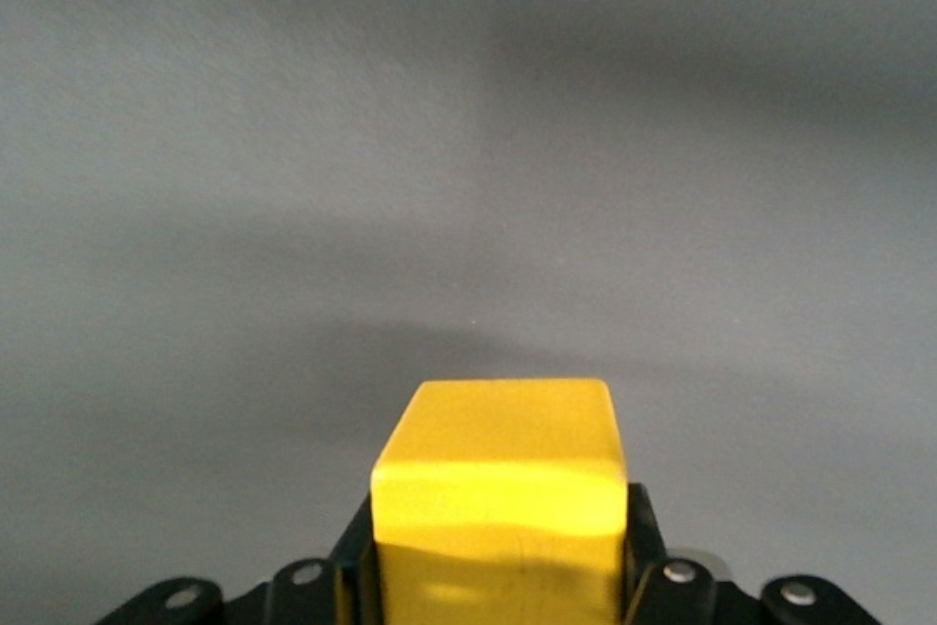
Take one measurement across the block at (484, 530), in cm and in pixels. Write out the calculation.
Real span ≈ 4.9 cm
Endpoints: (372, 530), (626, 530)
Span in the image = 626 - 372 = 254 px
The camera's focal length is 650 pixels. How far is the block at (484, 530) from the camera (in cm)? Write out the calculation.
Depth = focal length · real span / span in the image = 650 · 4.9 / 254 = 12.5 cm
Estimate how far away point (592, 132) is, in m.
0.28
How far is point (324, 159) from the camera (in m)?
0.28
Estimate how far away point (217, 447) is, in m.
0.31
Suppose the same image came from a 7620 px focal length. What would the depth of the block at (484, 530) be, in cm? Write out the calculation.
Depth = focal length · real span / span in the image = 7620 · 4.9 / 254 = 147.0 cm
